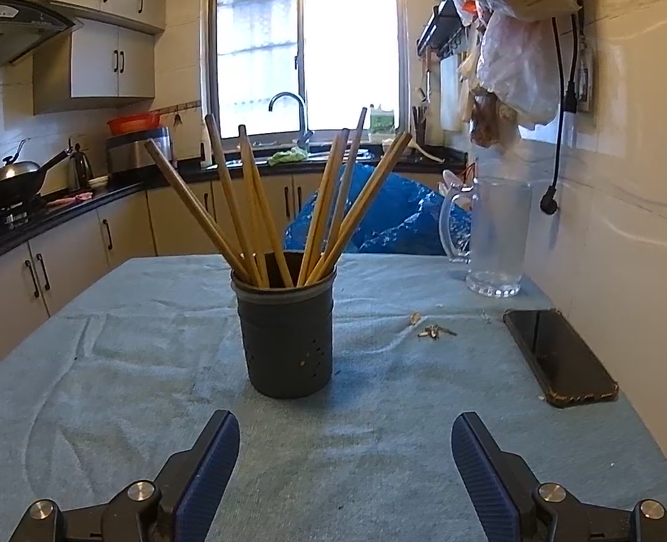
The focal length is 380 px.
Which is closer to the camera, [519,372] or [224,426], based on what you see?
[224,426]

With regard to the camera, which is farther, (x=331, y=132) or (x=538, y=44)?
(x=331, y=132)

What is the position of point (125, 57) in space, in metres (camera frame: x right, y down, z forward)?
(-1.131, -1.212, 1.574)

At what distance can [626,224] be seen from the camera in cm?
41.2

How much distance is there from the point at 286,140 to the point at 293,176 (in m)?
0.674

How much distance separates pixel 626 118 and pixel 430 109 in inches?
58.34

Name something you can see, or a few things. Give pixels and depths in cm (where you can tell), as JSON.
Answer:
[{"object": "black phone", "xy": [558, 356], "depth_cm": 31.7}, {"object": "blue bag", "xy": [388, 219]}, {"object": "glass jug", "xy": [494, 240]}, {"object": "dark grey utensil holder", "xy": [286, 336], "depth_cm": 27.0}, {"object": "blue-cloth table", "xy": [351, 505], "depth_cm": 19.5}]

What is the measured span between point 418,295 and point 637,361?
32.5cm

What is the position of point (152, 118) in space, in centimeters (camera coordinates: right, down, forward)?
(-101.9, -89.0, 182.0)

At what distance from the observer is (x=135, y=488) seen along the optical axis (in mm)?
67

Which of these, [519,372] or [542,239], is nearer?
[519,372]

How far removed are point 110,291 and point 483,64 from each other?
30.80 inches

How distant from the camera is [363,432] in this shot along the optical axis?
0.254 m

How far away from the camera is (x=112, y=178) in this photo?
1.586 meters

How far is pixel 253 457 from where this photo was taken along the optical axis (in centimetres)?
23.3

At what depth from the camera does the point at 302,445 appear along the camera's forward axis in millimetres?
245

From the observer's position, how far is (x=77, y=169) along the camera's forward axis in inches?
60.94

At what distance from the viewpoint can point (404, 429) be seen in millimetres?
255
